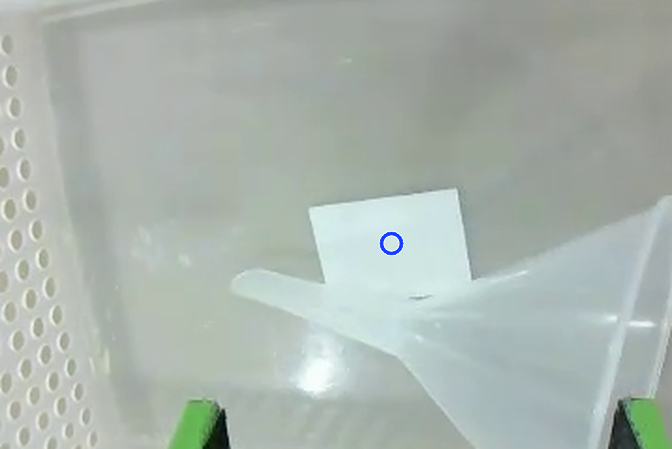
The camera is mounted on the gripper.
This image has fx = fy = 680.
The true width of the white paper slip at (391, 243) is three centimetres.
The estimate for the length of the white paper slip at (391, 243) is five centimetres.
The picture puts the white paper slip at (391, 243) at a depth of twenty-three centimetres.
